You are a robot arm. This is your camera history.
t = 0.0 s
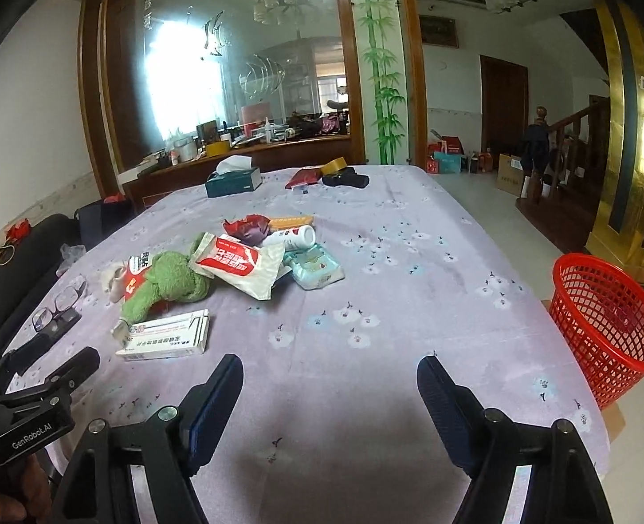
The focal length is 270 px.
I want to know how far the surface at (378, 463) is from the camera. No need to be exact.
13 centimetres.
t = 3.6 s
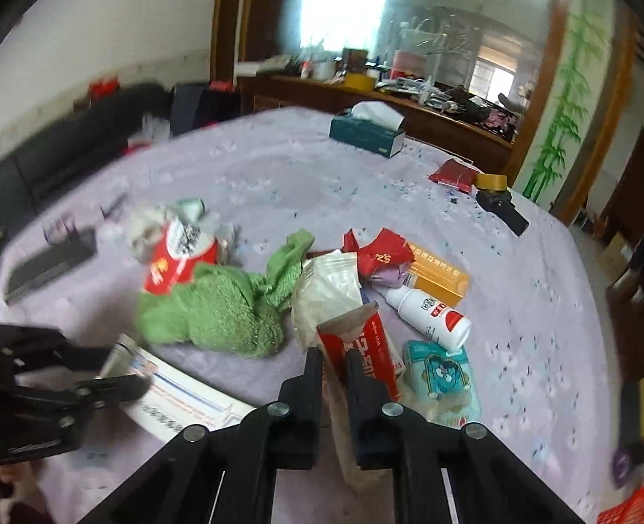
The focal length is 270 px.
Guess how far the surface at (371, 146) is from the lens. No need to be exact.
52 centimetres.
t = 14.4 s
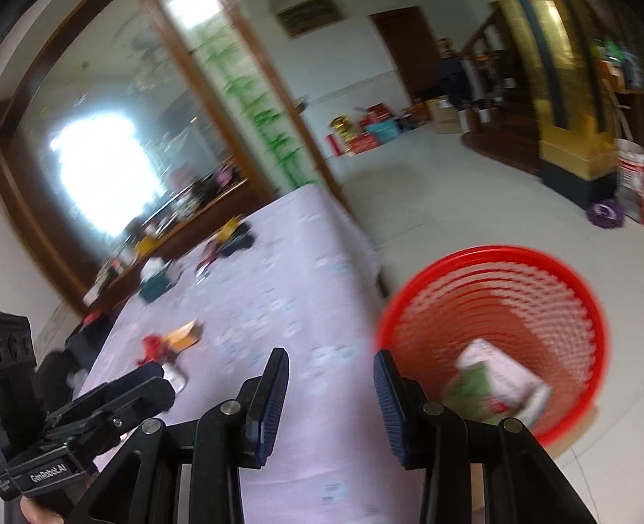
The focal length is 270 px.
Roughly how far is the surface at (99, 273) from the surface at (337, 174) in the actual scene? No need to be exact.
296 centimetres.
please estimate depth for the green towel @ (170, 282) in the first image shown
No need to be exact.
27 centimetres.
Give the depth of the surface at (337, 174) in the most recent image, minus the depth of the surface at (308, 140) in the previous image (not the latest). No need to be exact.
291 centimetres.
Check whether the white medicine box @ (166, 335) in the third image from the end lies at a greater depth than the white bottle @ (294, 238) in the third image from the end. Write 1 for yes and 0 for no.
0
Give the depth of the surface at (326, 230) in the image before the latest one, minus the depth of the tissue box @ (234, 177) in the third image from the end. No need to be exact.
-38 centimetres.
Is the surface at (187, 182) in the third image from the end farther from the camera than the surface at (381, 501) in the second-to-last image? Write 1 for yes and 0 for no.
1
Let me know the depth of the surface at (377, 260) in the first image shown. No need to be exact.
34 centimetres.
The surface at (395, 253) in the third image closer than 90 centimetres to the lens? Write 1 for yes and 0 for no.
0
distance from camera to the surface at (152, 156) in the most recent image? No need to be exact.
106 centimetres.
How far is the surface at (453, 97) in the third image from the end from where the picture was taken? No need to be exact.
348 centimetres.
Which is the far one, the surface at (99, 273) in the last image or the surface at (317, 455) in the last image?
The surface at (99, 273) in the last image.
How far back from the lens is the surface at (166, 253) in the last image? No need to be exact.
105 centimetres.
